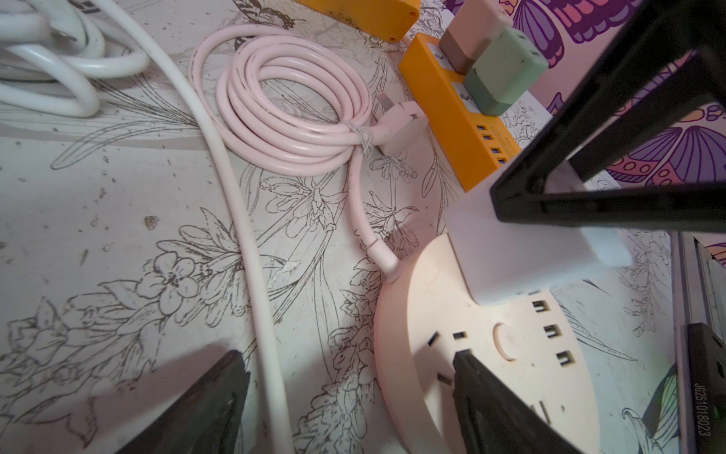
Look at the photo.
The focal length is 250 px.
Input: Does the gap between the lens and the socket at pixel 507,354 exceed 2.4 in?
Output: Yes
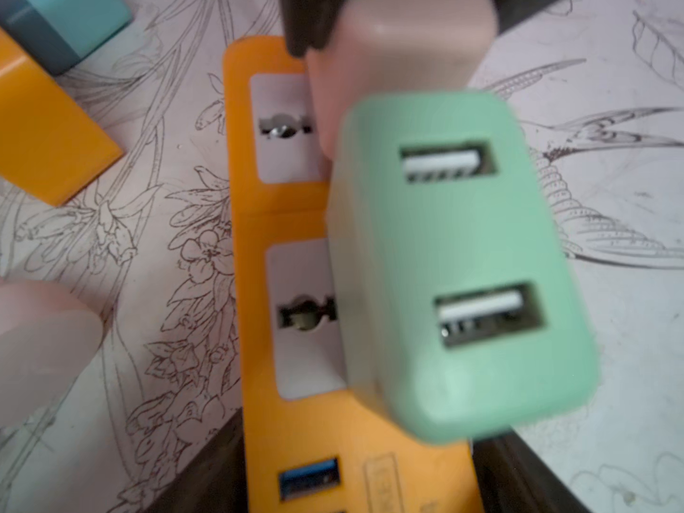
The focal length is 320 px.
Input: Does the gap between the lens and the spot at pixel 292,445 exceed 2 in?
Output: Yes
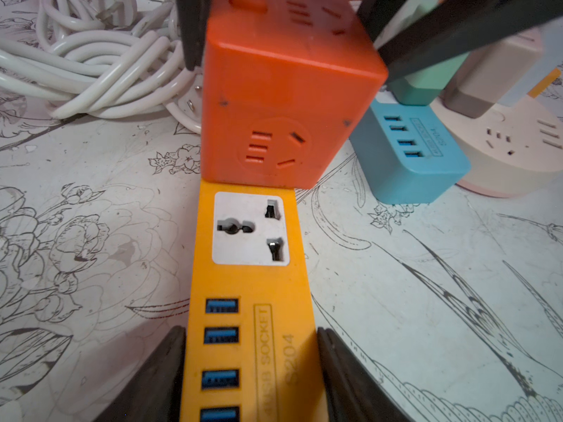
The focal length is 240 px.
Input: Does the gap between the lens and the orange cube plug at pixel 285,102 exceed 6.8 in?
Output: No
